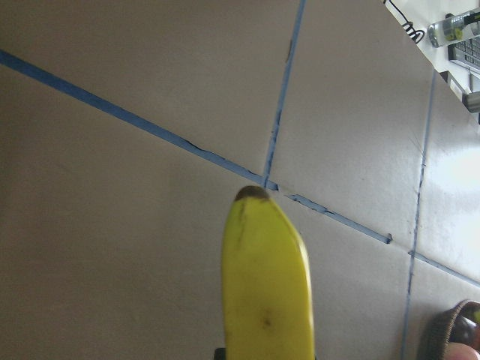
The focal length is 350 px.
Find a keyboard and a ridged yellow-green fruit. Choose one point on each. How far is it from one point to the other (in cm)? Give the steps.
Keyboard: pixel (463, 52), depth ≈ 111.1 cm
Ridged yellow-green fruit: pixel (265, 273), depth ≈ 11.4 cm
Offset across the image ≈ 83.5 cm
Depth offset = 111.1 - 11.4 = 99.7 cm
Distance = √(offset across the image² + depth offset²) = √(83.5² + 99.7²) = 130.0 cm
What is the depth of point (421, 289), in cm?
66.8
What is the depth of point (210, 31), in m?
0.378
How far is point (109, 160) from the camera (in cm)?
30.6
